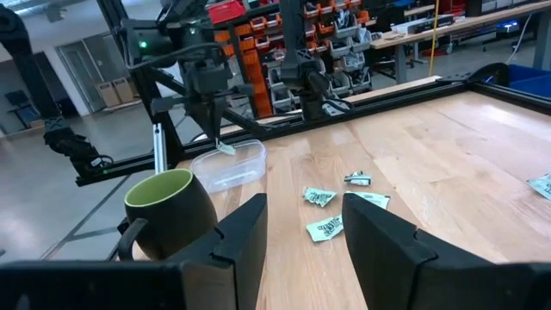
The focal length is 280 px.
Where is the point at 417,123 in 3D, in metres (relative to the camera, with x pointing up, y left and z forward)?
(0.065, -0.280, 0.554)

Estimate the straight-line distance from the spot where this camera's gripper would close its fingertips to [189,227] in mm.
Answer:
258

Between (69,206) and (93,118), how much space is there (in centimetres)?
316.9

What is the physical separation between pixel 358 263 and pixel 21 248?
314.9cm

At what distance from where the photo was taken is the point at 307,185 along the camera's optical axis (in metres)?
0.459

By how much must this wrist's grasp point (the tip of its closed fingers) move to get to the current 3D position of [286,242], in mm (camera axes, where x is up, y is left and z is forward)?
(-91, -1, 245)

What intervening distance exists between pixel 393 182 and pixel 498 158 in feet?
0.487

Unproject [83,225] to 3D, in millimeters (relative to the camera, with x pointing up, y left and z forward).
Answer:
(-598, 1674, 2386)

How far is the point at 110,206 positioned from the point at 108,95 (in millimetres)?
3365

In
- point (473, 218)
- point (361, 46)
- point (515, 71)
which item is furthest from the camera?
point (515, 71)

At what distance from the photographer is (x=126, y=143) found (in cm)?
344.5

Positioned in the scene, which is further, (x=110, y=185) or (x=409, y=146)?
(x=110, y=185)

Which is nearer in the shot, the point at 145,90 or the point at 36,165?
the point at 145,90

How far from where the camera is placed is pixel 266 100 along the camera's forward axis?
7.919 ft

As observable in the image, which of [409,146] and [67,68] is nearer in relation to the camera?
[409,146]

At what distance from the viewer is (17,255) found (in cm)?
222.0

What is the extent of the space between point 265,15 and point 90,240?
2.231 meters

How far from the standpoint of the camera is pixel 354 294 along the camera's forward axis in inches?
10.54

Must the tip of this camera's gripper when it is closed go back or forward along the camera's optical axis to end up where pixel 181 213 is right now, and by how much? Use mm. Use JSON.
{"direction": "forward", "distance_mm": 212}

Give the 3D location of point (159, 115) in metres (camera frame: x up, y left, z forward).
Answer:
(0.094, 0.276, 0.655)

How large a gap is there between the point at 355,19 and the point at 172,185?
82.10 inches

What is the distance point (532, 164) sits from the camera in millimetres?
364

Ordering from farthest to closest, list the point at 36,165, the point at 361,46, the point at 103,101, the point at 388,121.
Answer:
the point at 103,101
the point at 36,165
the point at 361,46
the point at 388,121

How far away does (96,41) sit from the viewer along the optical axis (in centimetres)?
477.0

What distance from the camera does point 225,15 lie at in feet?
7.734

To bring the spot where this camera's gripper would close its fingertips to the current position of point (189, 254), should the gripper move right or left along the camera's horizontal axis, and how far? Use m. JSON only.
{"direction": "left", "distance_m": 0.030}

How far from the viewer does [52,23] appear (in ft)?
14.646
